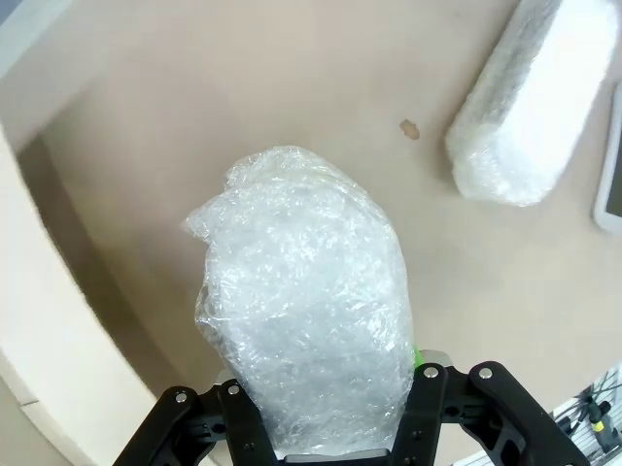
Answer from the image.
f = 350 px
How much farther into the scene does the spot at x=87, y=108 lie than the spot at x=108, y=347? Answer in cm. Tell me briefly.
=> Relative to the spot at x=108, y=347, the spot at x=87, y=108 is further back by 7.3 cm.
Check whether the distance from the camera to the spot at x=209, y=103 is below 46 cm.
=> Yes.
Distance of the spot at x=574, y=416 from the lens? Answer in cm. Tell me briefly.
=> The depth of the spot at x=574, y=416 is 48.3 cm.
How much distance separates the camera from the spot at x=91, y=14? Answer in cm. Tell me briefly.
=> The distance from the camera to the spot at x=91, y=14 is 20.9 cm.
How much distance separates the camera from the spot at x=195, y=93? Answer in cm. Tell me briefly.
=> The distance between the lens and the spot at x=195, y=93 is 23.0 cm.
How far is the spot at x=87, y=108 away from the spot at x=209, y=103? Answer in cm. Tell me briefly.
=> The spot at x=87, y=108 and the spot at x=209, y=103 are 10.8 cm apart.
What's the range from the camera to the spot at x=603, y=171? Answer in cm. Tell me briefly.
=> The z-distance from the camera to the spot at x=603, y=171 is 23.2 cm.
